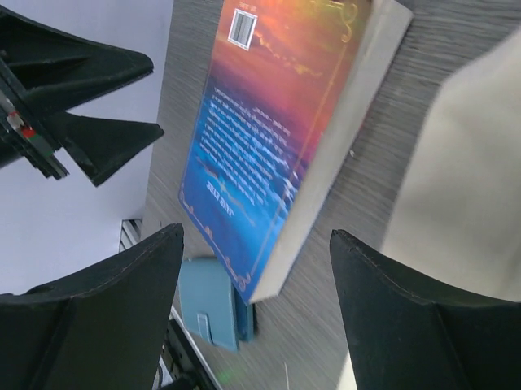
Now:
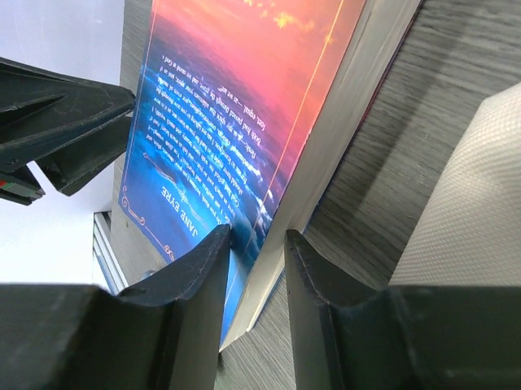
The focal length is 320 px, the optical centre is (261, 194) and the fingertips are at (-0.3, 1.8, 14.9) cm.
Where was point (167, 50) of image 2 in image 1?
[218, 84]
